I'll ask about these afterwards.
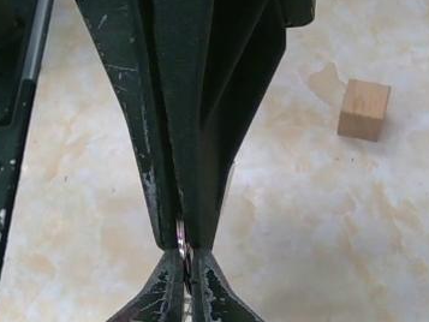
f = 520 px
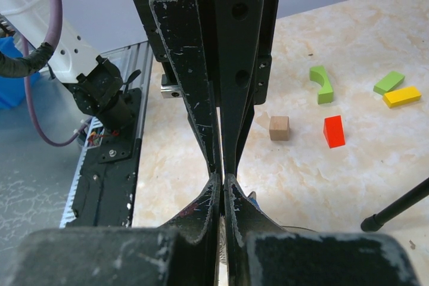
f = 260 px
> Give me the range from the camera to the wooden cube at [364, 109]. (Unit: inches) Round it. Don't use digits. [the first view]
Fourteen inches
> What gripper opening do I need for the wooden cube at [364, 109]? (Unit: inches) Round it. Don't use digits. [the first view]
One inch
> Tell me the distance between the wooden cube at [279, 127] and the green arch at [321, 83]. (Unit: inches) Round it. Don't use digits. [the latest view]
Six inches
